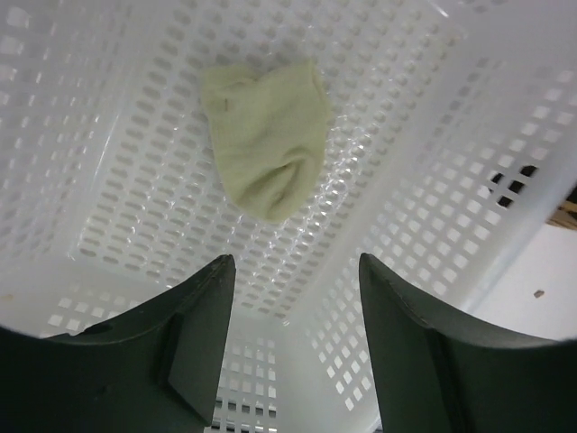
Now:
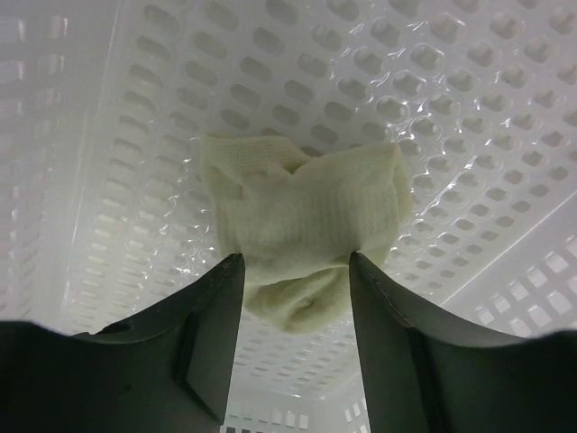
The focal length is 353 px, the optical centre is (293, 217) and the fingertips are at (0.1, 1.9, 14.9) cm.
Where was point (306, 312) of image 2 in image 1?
[280, 202]
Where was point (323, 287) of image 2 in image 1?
[288, 181]
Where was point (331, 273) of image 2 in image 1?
[292, 168]
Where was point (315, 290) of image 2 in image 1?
[283, 185]
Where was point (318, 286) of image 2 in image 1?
[285, 180]
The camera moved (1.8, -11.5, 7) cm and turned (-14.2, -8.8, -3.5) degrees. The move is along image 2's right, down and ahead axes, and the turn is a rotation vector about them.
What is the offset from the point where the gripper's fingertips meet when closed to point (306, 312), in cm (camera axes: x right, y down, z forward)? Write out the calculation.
In image 1: (280, 202)
Lens distortion: small
Without the rotation = (280, 202) rotated by (14.2, 8.8, 3.5) degrees = (339, 112)
Disparity in y = 112 - 312 = -200 px
Pixels from centre = 112 - 217 = -105 px
Depth = (focal length · move down - pixels from centre · move ahead) / disparity = (353 · (-11.5) - (-105) · 7) / (-200) = (-4059.5 - (-735)) / (-200) = -3324.5 / (-200) = 16.6 cm
Right of the camera = (x - centre x) · depth / focal length = (306 - 293) · 16.6 / 353 = 0.6 cm
Down from the camera = (y - centre y) · depth / focal length = (312 - 217) · 16.6 / 353 = 4.5 cm
From the fingertips = (right, down, depth) - fingertips = (0.6, 4.5, 16.6) - (0.1, 1.9, 14.9) = (0.5, 2.6, 1.7) cm
Is that point where the fingertips would close? no
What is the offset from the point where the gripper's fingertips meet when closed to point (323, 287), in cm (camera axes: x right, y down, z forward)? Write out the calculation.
In image 1: (288, 181)
Lens distortion: small
Without the rotation = (288, 181) rotated by (14.2, 8.8, 3.5) degrees = (349, 89)
Disparity in y = 89 - 287 = -198 px
Pixels from centre = 89 - 217 = -128 px
Depth = (focal length · move down - pixels from centre · move ahead) / disparity = (353 · (-11.5) - (-128) · 7) / (-198) = (-4059.5 - (-896)) / (-198) = -3163.5 / (-198) = 16.0 cm
Right of the camera = (x - centre x) · depth / focal length = (323 - 293) · 16.0 / 353 = 1.4 cm
Down from the camera = (y - centre y) · depth / focal length = (287 - 217) · 16.0 / 353 = 3.2 cm
From the fingertips = (right, down, depth) - fingertips = (1.4, 3.2, 16.0) - (0.1, 1.9, 14.9) = (1.3, 1.3, 1.1) cm
Is that point where the fingertips would close? maybe
